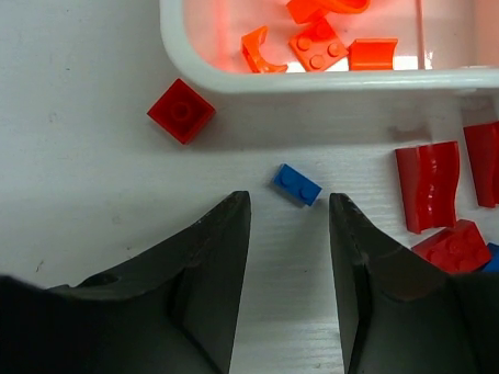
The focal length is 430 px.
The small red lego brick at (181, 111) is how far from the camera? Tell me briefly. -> I'd estimate 145 mm.
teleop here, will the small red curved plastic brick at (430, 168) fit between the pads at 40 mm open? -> Yep
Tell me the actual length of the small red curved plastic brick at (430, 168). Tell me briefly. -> Around 32 mm long.
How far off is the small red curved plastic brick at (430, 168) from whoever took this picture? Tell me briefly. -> It's 152 mm away.
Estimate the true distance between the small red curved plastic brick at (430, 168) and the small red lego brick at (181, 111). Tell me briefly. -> ~88 mm
